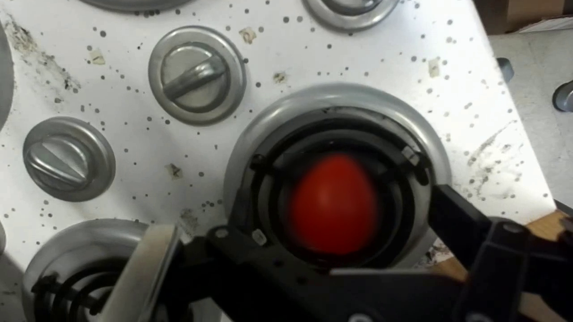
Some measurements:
Does the knob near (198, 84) have a width larger than 80 millimetres? Answer: nope
Relative to the burner near (377, 131), where is the knob near (198, 84) along the camera's left/right, up/down and forward/back axes? Answer: 97 millimetres to the left; 25 millimetres up; 2 millimetres back
